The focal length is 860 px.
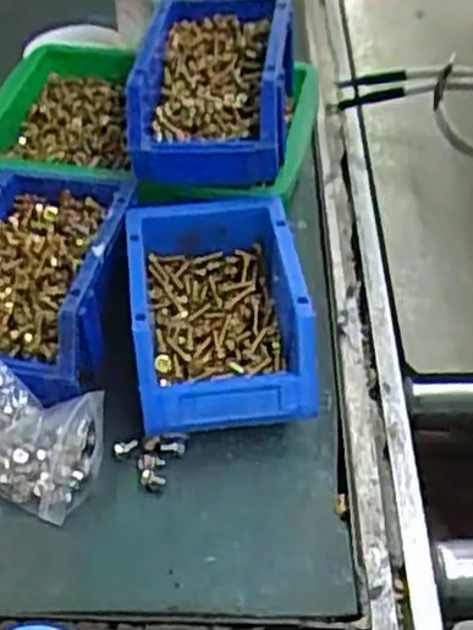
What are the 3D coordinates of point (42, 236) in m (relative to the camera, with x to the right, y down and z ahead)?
(-0.135, -0.054, 0.599)

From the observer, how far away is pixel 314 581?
45.6cm

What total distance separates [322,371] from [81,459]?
0.542 feet

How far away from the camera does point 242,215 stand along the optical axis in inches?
23.80

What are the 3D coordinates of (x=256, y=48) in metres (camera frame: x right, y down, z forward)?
(0.014, -0.196, 0.657)

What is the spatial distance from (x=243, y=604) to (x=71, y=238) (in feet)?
0.92

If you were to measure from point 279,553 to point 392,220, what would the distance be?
1.189 feet

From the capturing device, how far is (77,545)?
485 millimetres

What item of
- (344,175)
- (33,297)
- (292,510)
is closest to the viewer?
(292,510)

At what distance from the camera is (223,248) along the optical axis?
61.2 centimetres

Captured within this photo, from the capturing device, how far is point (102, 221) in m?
0.60

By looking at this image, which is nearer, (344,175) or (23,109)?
(23,109)

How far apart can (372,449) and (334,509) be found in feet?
0.24

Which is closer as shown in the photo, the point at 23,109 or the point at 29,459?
the point at 29,459

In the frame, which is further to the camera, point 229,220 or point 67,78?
point 67,78

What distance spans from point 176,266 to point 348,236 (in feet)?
0.65

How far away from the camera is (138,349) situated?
0.51 m

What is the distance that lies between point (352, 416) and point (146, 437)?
143mm

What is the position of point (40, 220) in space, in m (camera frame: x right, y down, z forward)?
(-0.137, -0.066, 0.609)

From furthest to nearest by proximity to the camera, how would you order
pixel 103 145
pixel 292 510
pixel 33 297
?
1. pixel 103 145
2. pixel 33 297
3. pixel 292 510

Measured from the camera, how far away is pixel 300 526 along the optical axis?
0.49m

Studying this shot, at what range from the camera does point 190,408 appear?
0.52m

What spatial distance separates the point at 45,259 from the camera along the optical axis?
58.9 centimetres
